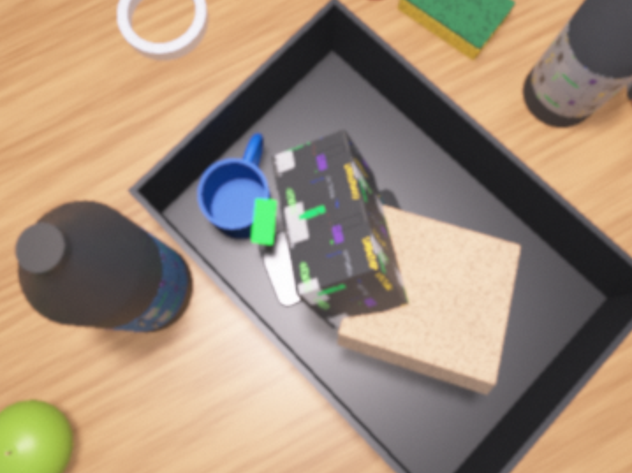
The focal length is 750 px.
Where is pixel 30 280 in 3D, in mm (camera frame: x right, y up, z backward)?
(-186, -28, -495)

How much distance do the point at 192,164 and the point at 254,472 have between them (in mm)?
292

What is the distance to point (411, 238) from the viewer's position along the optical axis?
0.655 m

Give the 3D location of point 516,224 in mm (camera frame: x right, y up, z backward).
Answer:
(200, 13, -767)

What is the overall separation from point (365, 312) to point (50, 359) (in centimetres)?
33.3

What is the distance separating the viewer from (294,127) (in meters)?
0.781

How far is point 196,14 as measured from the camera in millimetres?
777

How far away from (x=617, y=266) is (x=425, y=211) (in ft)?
0.608

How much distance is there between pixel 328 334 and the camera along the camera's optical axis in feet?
2.467

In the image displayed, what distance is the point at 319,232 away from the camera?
58.4 cm

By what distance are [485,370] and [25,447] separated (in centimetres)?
39.2

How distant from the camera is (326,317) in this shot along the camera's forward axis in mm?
614

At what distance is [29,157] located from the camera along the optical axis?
2.561 ft

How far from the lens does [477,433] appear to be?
740 millimetres

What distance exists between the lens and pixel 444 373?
2.034ft

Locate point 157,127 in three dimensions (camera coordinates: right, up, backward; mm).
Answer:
(-168, 115, -785)
